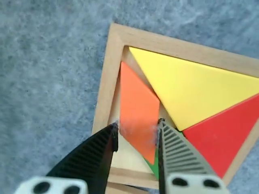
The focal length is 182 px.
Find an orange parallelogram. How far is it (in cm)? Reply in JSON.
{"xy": [139, 105], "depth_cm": 11.9}
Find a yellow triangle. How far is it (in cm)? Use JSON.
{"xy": [194, 92], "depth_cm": 11.7}
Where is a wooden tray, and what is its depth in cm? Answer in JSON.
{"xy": [106, 80], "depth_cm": 11.4}
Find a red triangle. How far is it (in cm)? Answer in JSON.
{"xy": [218, 138], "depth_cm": 13.3}
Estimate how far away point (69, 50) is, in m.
0.115
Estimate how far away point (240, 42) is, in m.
0.113
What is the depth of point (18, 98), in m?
0.130
